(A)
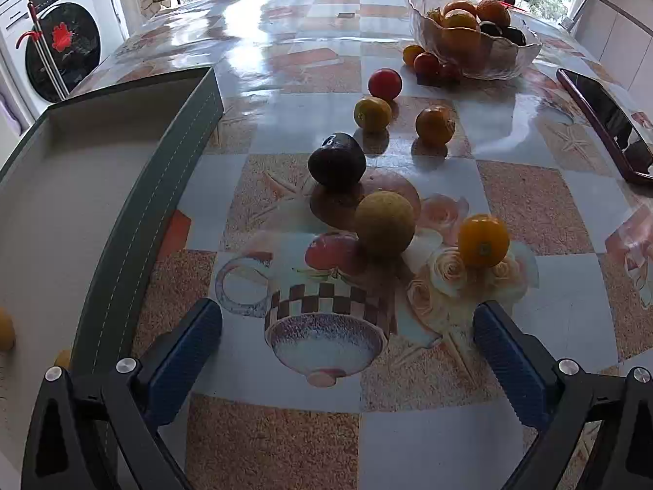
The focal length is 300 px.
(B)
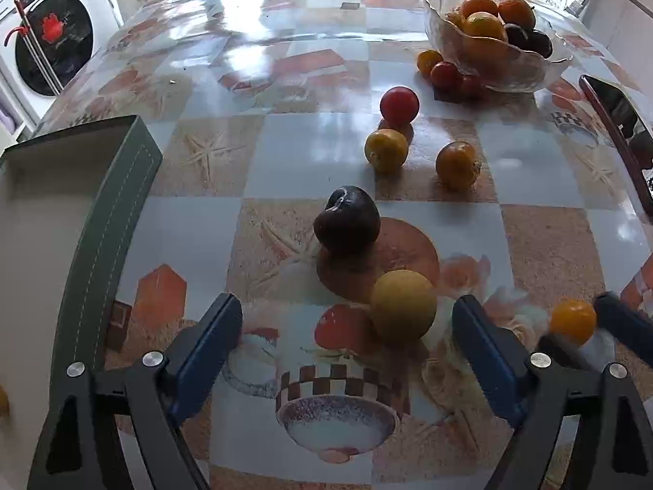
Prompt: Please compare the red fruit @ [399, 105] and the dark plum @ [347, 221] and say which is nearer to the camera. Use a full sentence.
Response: Of the red fruit @ [399, 105] and the dark plum @ [347, 221], nearest the camera position is the dark plum.

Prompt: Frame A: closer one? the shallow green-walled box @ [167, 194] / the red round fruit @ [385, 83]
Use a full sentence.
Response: Measured from the camera, the closer of the shallow green-walled box @ [167, 194] and the red round fruit @ [385, 83] is the shallow green-walled box.

